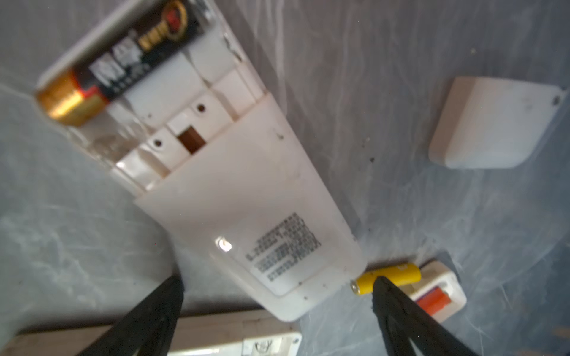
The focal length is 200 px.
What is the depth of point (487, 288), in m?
0.170
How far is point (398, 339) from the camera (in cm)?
8.2
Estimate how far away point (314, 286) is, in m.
0.091
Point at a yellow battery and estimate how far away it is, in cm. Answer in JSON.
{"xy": [404, 273], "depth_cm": 12.1}
